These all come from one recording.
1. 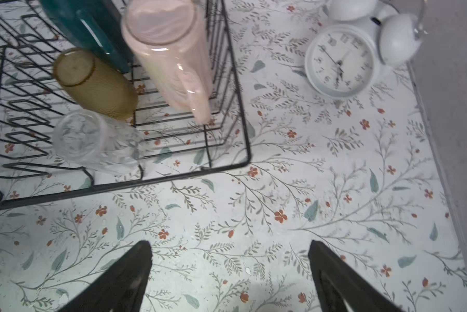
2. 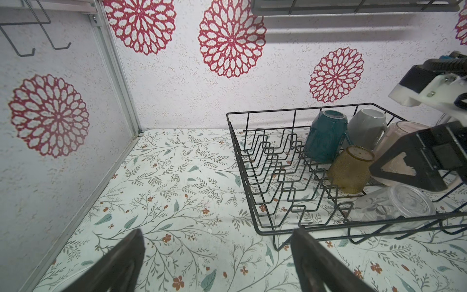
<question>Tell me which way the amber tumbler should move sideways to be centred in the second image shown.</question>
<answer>Left.</answer>
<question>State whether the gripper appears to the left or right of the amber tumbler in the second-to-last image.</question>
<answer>Right.</answer>
